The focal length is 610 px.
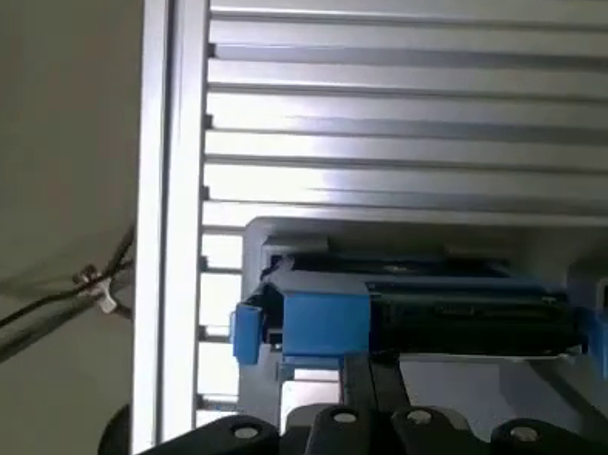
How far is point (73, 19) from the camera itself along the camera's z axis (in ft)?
3.73

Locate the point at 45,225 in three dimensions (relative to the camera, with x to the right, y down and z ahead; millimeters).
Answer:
(-487, -4, 1163)

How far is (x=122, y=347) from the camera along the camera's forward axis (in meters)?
1.17

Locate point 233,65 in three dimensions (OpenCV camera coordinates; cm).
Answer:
(-3.9, -9.1, 34.0)

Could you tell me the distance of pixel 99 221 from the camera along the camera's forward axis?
115.4 centimetres

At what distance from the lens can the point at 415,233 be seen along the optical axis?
13.40 inches

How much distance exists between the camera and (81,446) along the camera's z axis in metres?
1.18

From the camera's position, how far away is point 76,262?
1161 millimetres

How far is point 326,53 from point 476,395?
0.681ft

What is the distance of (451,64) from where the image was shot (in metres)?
0.33

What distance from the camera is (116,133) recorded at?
1.14 m

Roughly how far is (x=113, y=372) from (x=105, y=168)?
382 millimetres

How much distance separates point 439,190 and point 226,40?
14.6 centimetres

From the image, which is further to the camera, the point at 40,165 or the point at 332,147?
the point at 40,165

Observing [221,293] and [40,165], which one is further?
[40,165]

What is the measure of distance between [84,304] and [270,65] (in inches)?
37.16

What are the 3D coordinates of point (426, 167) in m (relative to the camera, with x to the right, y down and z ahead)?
(0.068, -0.034, 0.338)

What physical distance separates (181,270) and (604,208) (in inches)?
9.44

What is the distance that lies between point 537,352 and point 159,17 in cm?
26.7

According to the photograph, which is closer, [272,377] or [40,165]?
[272,377]

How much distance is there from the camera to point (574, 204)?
13.25 inches
